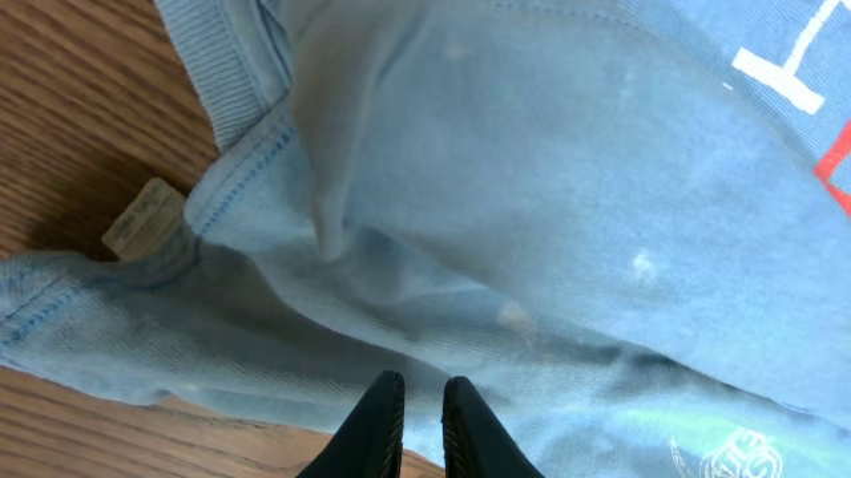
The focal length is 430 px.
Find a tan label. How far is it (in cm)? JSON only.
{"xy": [144, 215], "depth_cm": 11.9}
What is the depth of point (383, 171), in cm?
11.5
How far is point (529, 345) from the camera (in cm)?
13.8
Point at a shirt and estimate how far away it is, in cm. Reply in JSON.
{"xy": [532, 199], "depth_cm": 11.9}
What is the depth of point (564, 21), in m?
0.107
